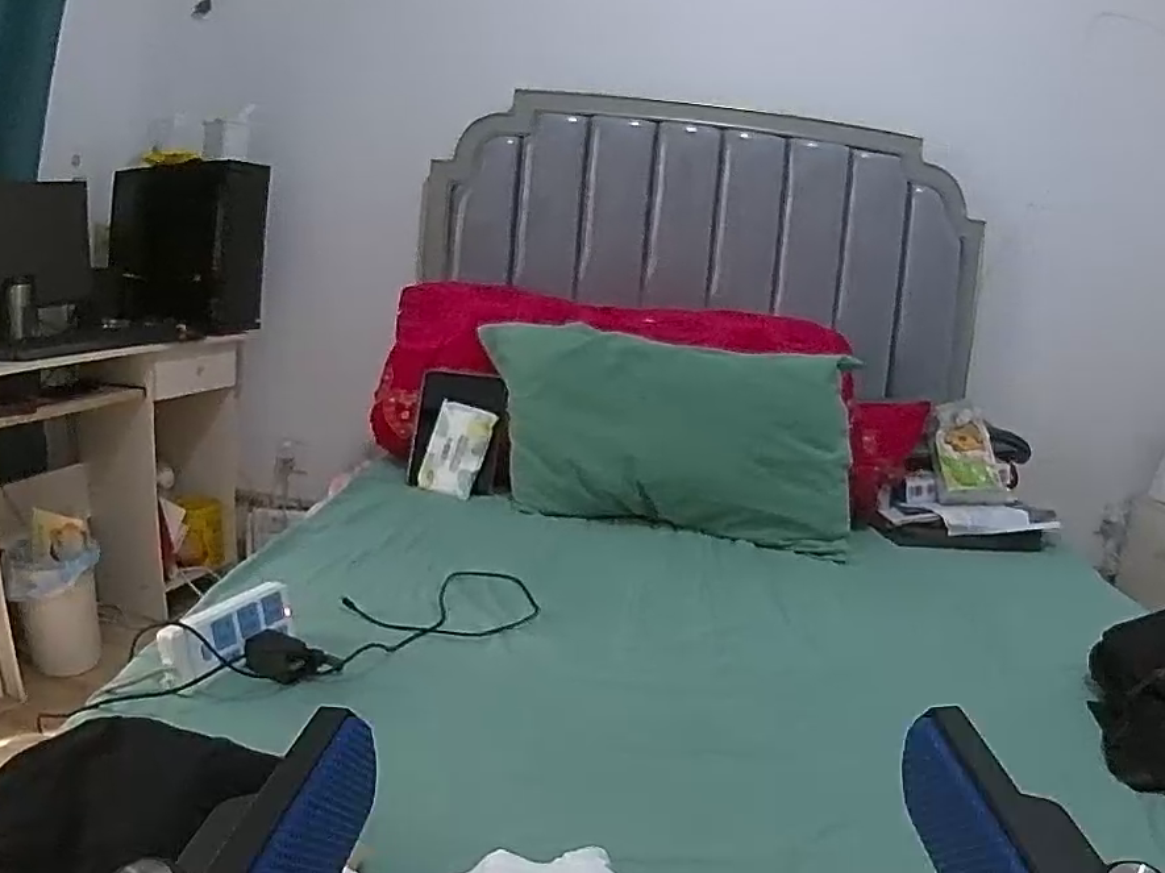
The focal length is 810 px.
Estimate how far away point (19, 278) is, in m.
1.301
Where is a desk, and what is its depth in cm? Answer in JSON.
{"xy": [98, 398], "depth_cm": 142.6}
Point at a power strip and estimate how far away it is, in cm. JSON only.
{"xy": [229, 622], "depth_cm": 77.1}
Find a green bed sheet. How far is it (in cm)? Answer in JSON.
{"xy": [756, 687], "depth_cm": 87.8}
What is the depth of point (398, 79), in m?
1.788
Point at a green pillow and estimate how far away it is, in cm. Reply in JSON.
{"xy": [677, 437], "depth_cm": 136.8}
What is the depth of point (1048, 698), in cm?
87.3
